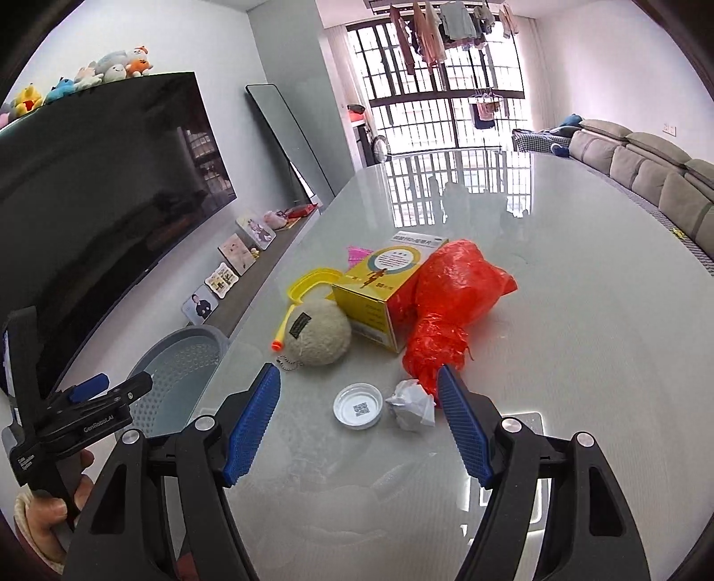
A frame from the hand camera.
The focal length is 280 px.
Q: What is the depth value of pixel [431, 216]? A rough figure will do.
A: 19in
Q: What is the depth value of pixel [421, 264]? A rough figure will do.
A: 9in
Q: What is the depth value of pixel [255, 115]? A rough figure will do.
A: 63in
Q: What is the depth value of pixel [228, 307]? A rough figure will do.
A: 44in
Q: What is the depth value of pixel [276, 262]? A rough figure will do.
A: 53in
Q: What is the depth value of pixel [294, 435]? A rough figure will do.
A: 8in
